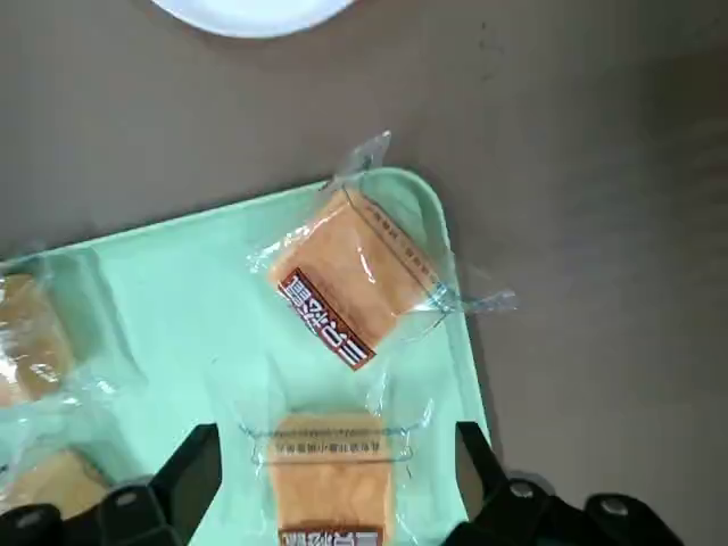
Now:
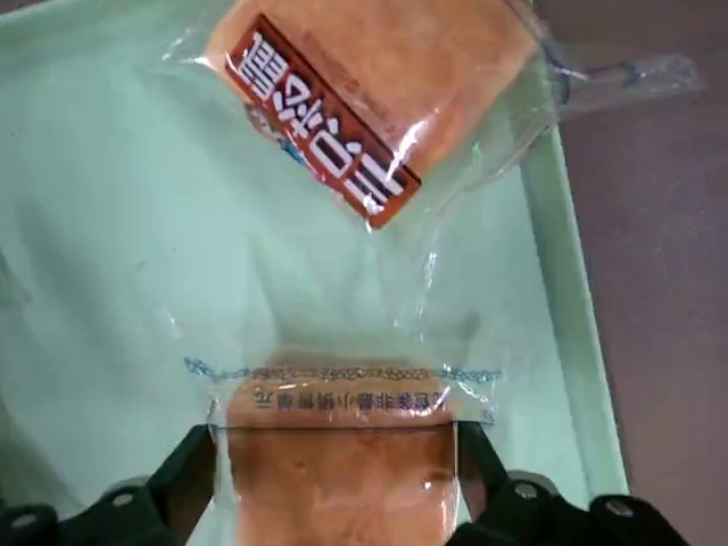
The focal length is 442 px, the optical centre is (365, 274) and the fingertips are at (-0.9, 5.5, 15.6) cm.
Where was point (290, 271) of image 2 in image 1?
[300, 368]
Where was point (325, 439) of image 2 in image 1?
[318, 467]
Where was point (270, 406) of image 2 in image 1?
[287, 452]
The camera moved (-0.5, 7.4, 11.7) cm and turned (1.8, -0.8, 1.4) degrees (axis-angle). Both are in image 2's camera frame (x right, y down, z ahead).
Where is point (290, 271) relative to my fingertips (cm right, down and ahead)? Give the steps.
In image 1: (300, 368)
Lens distortion: small
Without the rotation = (300, 368) rotated by (-1.8, 0.8, -1.4) degrees = (308, 384)
Shift in y = 384 - 271 = 113 px
Pixels from centre = 384 - 274 = 110 px
Depth = (focal length · move down - pixels from centre · move ahead) / shift = (442 · 7.4 - 110 · 11.7) / 113 = (3270.8 - 1287) / 113 = 1983.8 / 113 = 17.6 cm
Right of the camera = (x - centre x) · depth / focal length = (290 - 365) · 17.6 / 442 = -3.0 cm
Down from the camera = (y - centre y) · depth / focal length = (271 - 274) · 17.6 / 442 = -0.1 cm
From the fingertips = (right, down, depth) - fingertips = (-3.0, -0.1, 17.6) - (-0.9, 5.5, 15.6) = (-2.1, -5.6, 2.0) cm
Is that point where the fingertips would close? no
